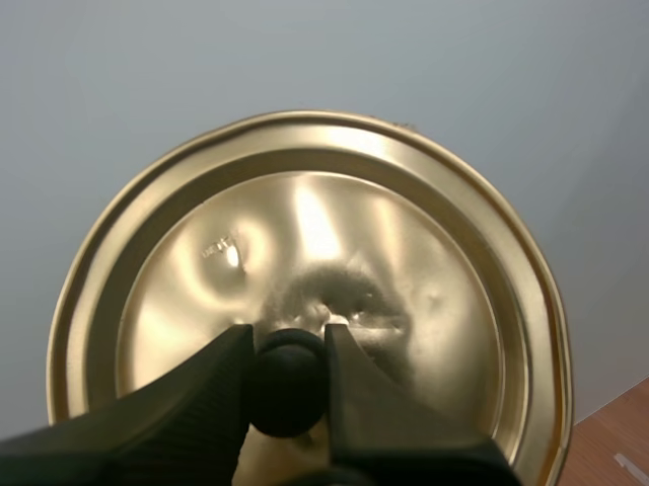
Question: Which of these is closer to the viewer: the spot at (315, 281) or the spot at (554, 79)?
Answer: the spot at (315, 281)

Question: Which of these is closer to the viewer: the gold lid near (335, 224) or the spot at (564, 23)?
Answer: the gold lid near (335, 224)

Question: Which of these is closer to the viewer: the spot at (202, 225) or the spot at (340, 382)?
Answer: the spot at (340, 382)

Question: Which of these is closer to the viewer: the spot at (488, 109) or the spot at (509, 250)?
Answer: the spot at (509, 250)

